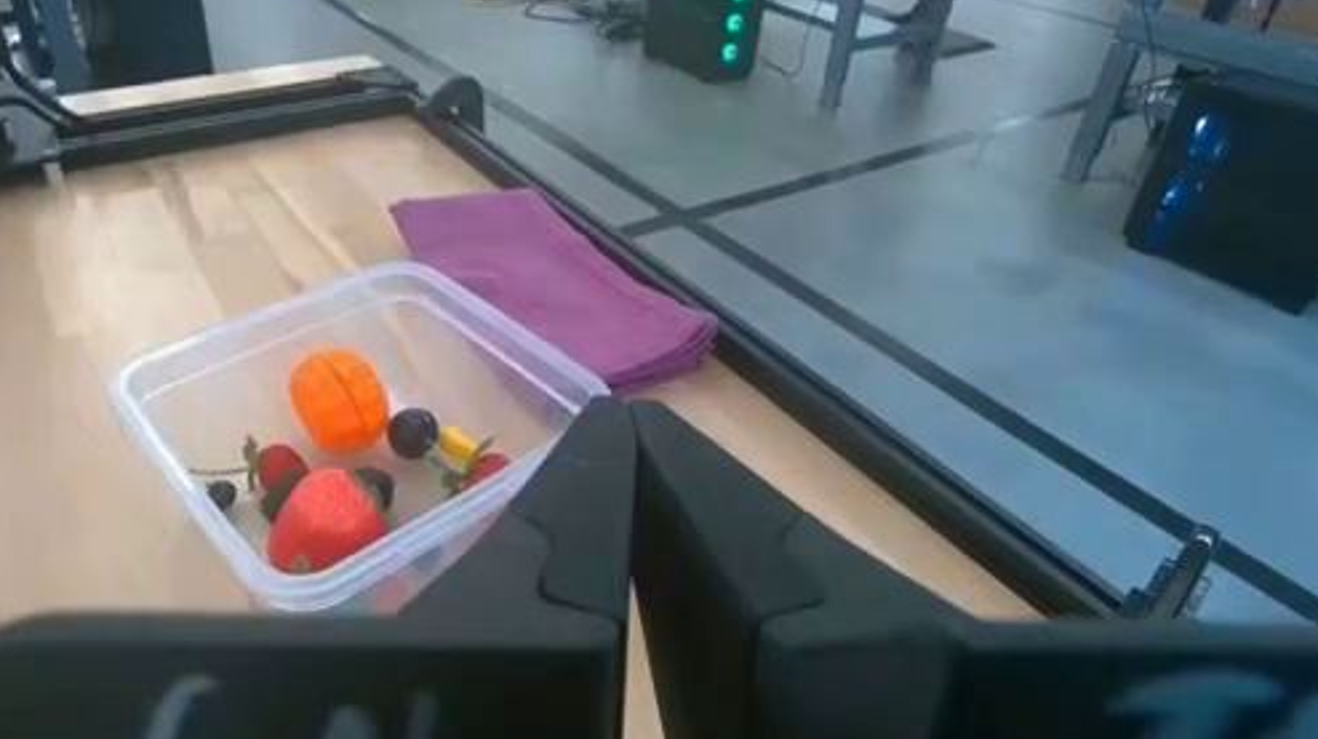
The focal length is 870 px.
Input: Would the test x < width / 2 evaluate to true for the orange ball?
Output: yes
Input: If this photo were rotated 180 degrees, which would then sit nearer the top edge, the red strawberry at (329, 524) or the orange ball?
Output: the red strawberry
